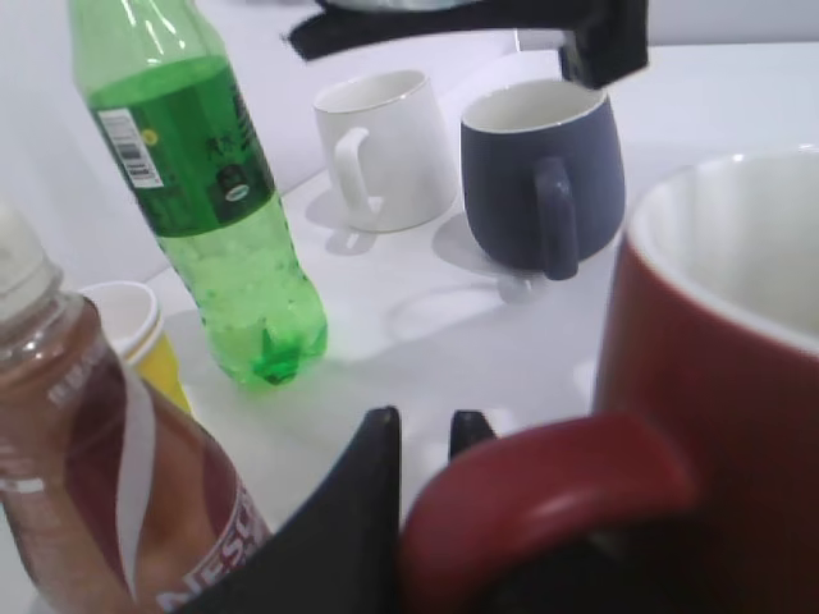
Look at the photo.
### If the dark grey mug and the green soda bottle near (155,79) were accidentally swapped, on which side of the dark grey mug would the green soda bottle near (155,79) then be, right or left?
Right.

### Would a coin placed midway between the green soda bottle near (155,79) and the dark grey mug be on the left of the dark grey mug in the photo?
Yes.

### Under the convention that brightness falls off with distance from the lens in a depth image, which object shows up more brightly, the handle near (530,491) or the dark grey mug?
The handle.

### Suppose a radar at the camera lens pinged once. Would the echo off the dark grey mug arrive before the echo off the handle?
No.

